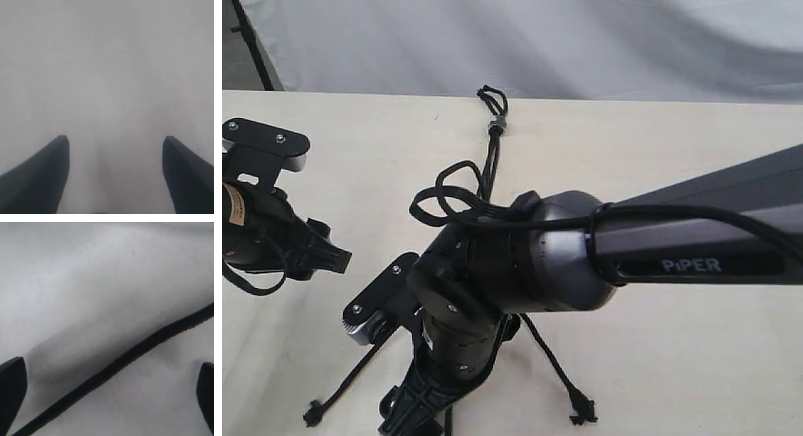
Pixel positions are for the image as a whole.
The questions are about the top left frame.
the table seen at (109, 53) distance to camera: 23.1 cm
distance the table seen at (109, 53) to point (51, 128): 9.8 cm
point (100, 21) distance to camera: 23.9 cm
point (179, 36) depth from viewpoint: 22.4 cm
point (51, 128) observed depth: 22.4 cm
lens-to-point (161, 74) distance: 21.9 cm
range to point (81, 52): 23.5 cm
